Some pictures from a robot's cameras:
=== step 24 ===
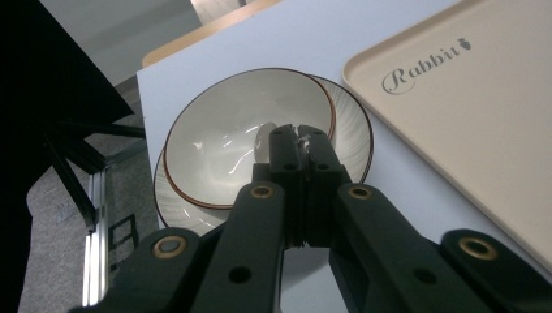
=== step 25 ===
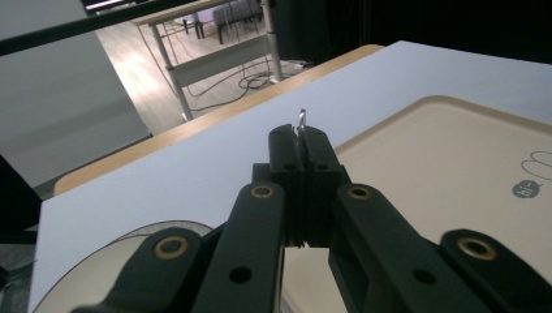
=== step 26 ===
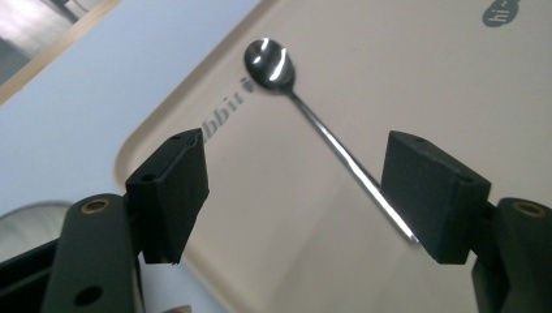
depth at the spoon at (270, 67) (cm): 22
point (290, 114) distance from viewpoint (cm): 21
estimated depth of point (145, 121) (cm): 23
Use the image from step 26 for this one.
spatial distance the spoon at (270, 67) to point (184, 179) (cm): 15
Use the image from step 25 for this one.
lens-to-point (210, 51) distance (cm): 314
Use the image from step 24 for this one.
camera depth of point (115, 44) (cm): 156
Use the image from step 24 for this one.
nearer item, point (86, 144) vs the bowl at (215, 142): bowl at (215, 142)
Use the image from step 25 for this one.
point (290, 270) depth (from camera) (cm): 26
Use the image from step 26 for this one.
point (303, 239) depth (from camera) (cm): 16
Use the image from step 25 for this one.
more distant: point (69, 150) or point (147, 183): point (69, 150)
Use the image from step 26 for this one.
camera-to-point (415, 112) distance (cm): 18
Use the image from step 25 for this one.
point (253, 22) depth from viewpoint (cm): 370
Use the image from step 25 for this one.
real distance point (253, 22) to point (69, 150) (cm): 287
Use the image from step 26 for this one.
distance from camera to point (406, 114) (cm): 18
